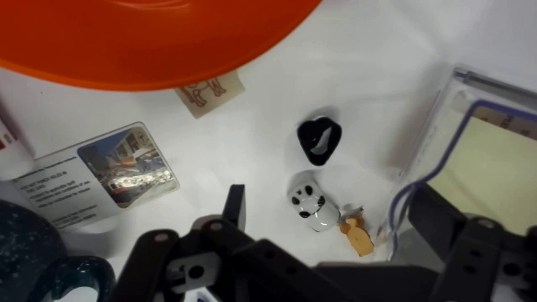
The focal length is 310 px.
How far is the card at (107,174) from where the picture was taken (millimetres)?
197 mm

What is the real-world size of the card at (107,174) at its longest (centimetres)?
9 cm

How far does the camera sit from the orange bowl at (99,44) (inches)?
5 in

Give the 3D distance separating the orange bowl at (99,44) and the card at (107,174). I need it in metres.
0.10 m

